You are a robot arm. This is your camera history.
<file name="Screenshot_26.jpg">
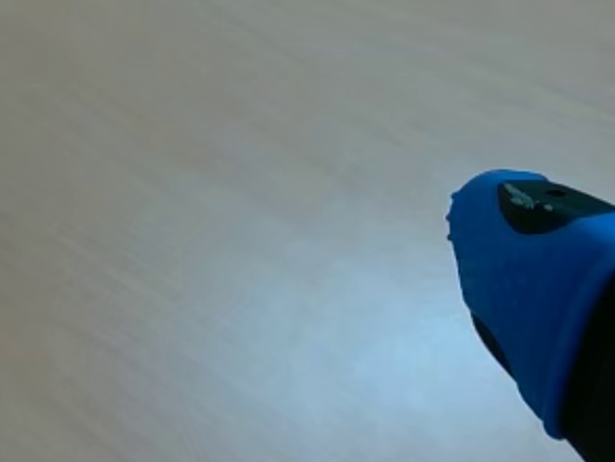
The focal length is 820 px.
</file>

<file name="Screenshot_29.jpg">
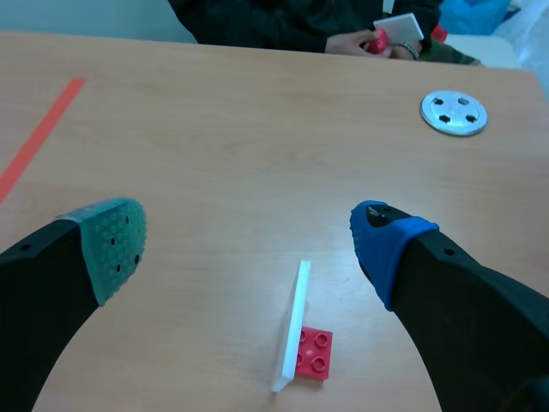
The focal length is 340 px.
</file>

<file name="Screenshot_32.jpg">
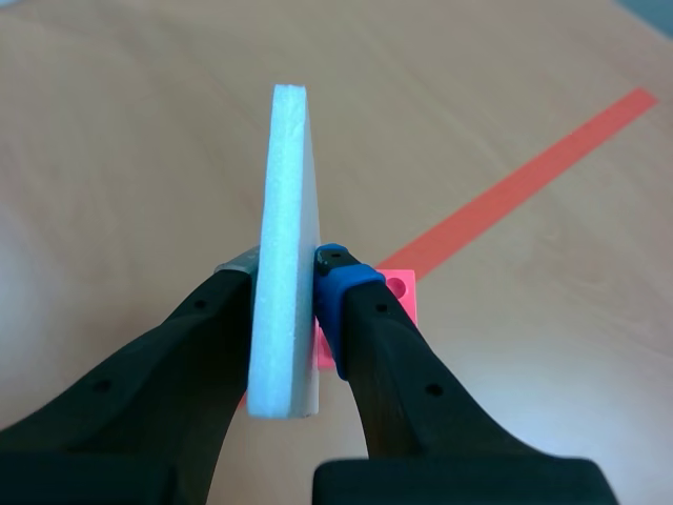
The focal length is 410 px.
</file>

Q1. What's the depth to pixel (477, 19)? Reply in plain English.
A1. Looks like 359 mm.

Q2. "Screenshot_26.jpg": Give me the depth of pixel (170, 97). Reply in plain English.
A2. Looks like 337 mm.

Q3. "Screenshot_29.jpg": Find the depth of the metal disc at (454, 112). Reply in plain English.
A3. Around 390 mm.

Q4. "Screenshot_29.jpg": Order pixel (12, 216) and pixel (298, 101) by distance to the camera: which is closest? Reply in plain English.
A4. Pixel (12, 216) is closer to the camera.

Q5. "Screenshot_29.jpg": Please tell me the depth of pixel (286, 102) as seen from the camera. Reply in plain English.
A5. Approximately 407 mm.

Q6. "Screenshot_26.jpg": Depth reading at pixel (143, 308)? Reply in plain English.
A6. The camera is 297 mm from pixel (143, 308).

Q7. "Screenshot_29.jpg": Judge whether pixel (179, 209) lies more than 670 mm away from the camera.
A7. no

